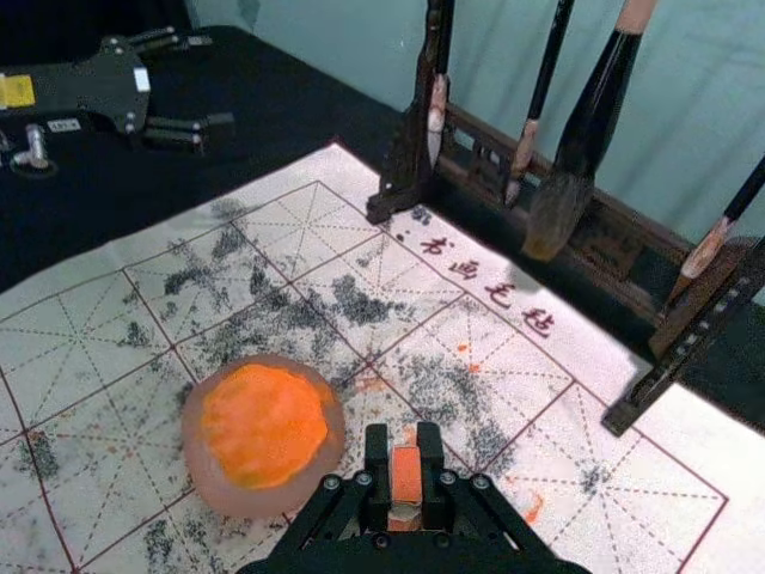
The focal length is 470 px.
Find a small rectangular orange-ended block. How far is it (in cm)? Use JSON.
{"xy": [404, 457], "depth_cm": 15.1}
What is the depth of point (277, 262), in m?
0.39
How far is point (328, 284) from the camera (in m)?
0.38
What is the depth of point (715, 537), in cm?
25.1
